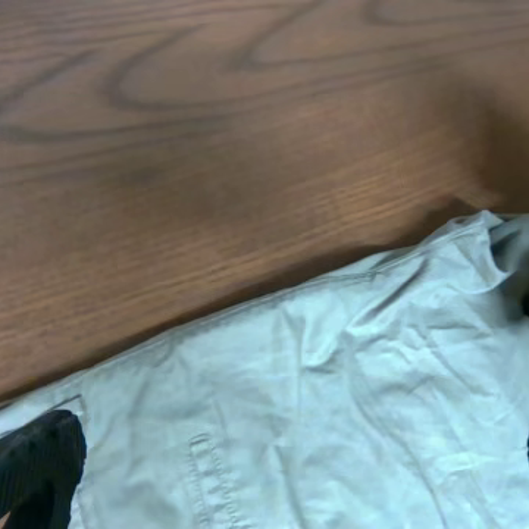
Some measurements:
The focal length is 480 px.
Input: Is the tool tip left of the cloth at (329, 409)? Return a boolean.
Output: true
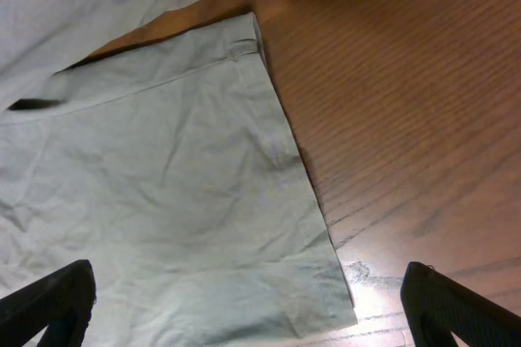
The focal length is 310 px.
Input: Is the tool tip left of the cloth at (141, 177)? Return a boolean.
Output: false
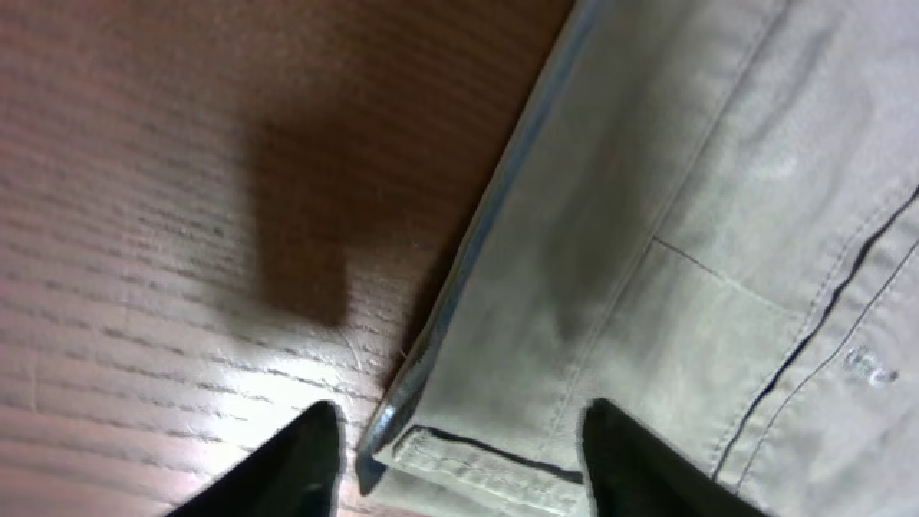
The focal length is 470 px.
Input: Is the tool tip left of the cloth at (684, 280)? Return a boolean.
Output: true
